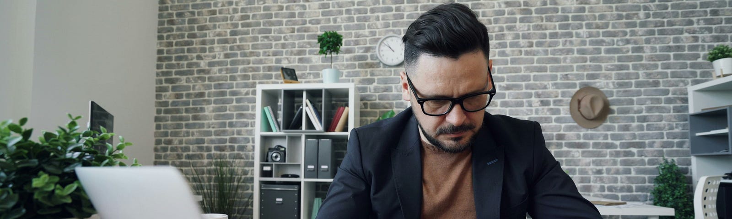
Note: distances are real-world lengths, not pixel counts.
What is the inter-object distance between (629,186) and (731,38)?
1.54 m

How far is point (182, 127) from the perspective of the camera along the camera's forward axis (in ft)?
15.8

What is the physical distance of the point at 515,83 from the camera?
4.43 m

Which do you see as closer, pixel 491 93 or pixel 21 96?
pixel 491 93

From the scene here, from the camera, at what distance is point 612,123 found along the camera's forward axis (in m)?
4.32

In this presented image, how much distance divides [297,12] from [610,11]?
286 centimetres

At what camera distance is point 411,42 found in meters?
1.31

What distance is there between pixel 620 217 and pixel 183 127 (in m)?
4.08

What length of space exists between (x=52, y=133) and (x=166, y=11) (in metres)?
4.47

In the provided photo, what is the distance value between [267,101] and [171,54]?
49.5 inches

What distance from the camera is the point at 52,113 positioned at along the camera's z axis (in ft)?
11.5

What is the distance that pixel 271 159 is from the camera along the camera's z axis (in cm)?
429

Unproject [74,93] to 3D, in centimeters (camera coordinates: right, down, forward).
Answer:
(-218, -12, 371)

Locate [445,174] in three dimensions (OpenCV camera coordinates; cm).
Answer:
(23, 19, 143)

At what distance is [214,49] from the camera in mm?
4828

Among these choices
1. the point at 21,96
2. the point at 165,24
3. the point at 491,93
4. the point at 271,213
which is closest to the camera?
the point at 491,93

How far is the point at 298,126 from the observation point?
4258 mm

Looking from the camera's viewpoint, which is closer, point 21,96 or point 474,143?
point 474,143

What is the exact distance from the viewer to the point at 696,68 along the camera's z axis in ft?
14.0

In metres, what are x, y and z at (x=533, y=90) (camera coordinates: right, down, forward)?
(1.49, -0.17, 4.41)

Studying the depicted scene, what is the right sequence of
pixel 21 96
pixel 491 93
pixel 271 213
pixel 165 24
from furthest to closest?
pixel 165 24 > pixel 271 213 > pixel 21 96 > pixel 491 93

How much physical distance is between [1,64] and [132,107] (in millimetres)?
1503

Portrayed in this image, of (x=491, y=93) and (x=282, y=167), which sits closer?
(x=491, y=93)
